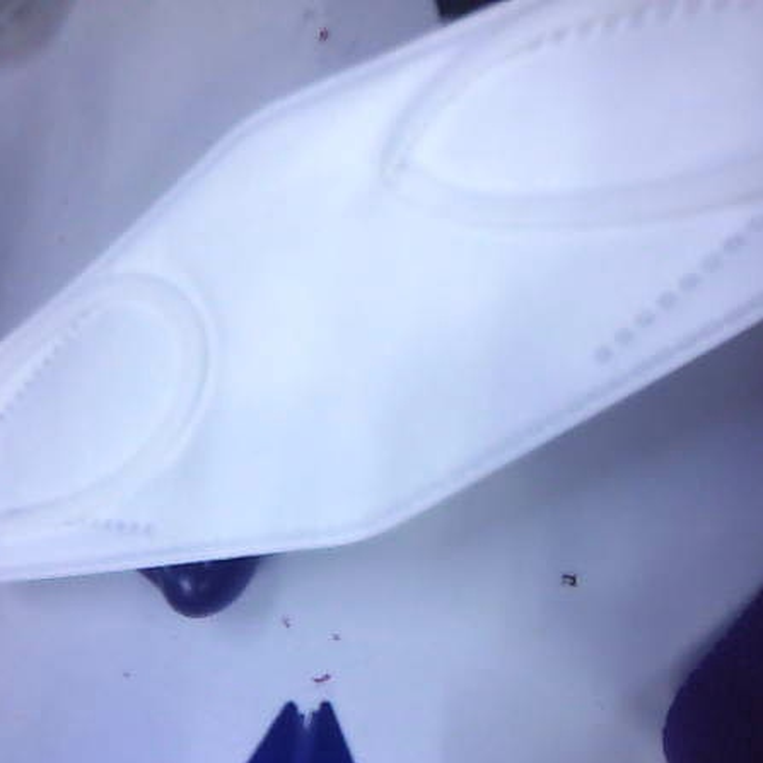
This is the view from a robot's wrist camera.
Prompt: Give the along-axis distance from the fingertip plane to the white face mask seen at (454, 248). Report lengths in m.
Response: Approx. 0.06 metres

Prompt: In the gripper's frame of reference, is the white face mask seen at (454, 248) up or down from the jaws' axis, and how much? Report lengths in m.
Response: Up: 0.04 metres

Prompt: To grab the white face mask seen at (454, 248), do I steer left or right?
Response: Right

